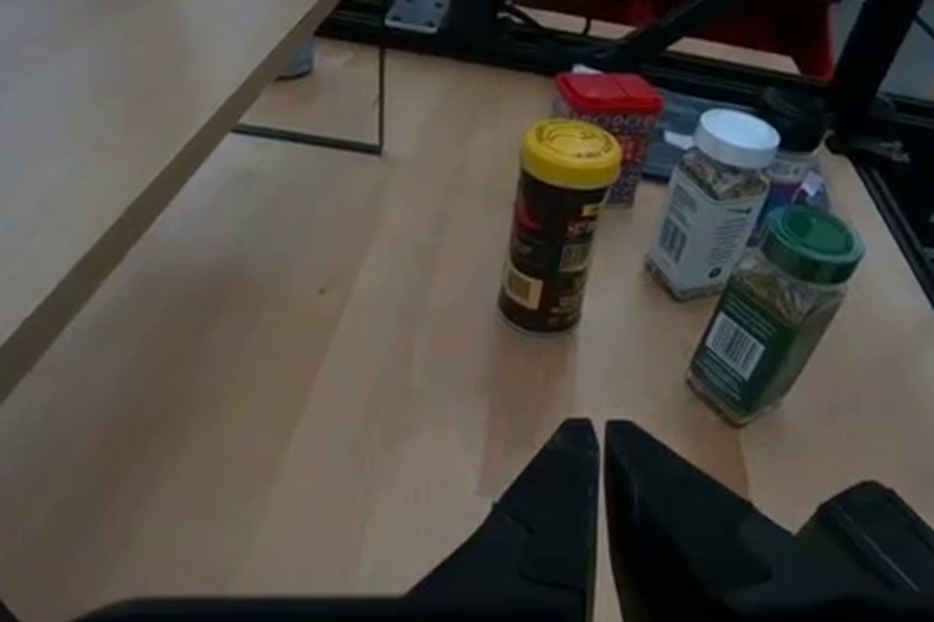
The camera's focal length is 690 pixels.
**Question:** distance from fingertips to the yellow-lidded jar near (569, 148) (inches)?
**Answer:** About 9.5 inches

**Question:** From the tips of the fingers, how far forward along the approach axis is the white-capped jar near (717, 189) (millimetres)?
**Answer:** About 290 millimetres

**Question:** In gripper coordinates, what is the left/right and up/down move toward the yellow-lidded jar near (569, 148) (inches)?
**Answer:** Right 0.1 inches and up 1.0 inches

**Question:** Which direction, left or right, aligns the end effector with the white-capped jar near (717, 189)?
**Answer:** Right

